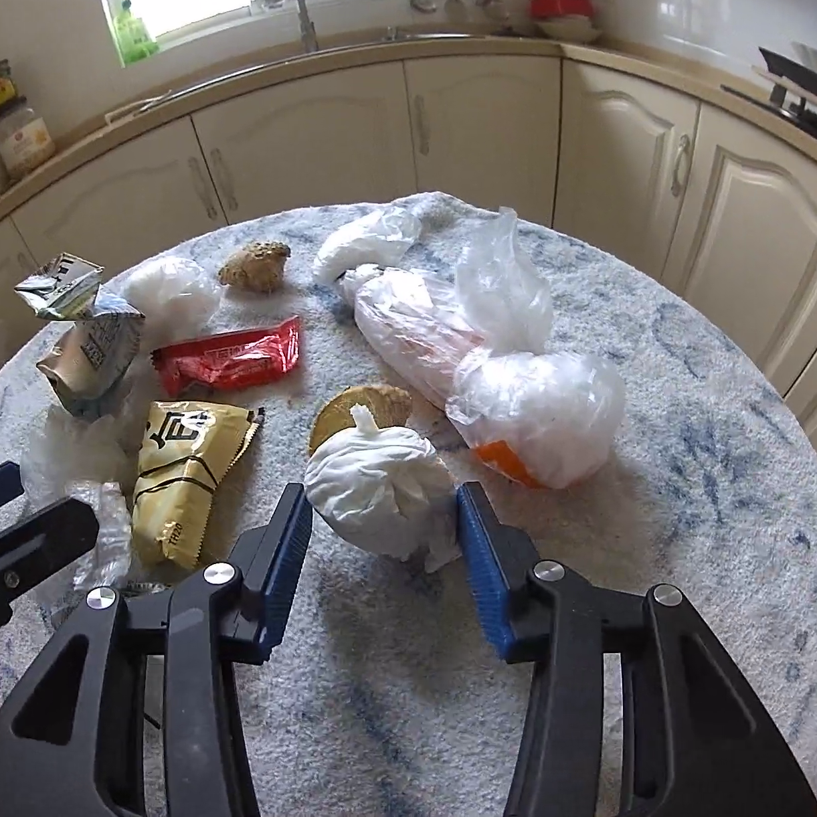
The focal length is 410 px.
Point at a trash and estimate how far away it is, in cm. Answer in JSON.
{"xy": [383, 489], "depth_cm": 10.3}
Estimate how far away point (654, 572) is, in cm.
10.1
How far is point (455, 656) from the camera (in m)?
0.099
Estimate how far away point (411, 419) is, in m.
0.153
